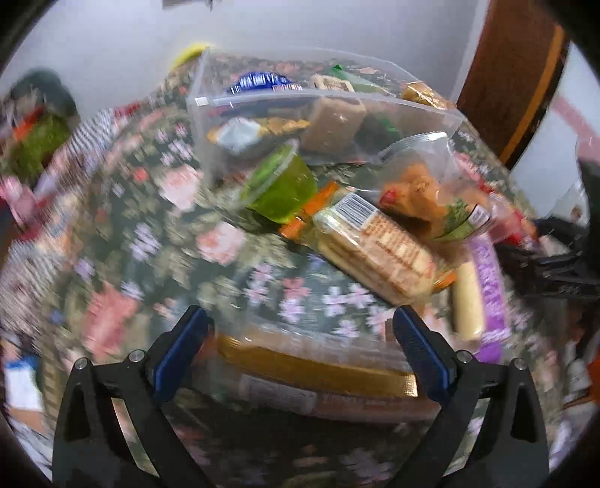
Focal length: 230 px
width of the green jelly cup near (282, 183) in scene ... 4 cm
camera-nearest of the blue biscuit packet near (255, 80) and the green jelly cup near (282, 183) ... the green jelly cup
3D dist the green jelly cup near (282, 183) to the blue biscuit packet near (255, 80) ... 13 cm
